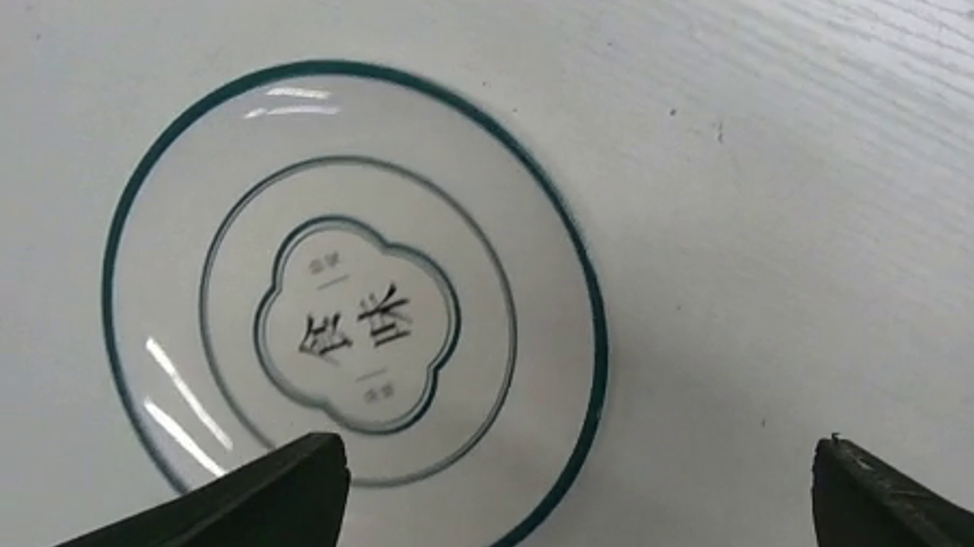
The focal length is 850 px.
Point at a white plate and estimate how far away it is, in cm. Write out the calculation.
Position in the image: (345, 257)
Edges: (131, 183), (587, 448)
Span in pixels = √((587 − 131)² + (448 − 183)²) = 527 px
Actual span ≈ 19.0 cm
Depth = focal length × actual span / span in pixels = 850 × 19.0 / 527 = 30.6 cm
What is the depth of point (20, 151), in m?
0.308
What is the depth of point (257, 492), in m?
0.114
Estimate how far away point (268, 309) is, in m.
0.301
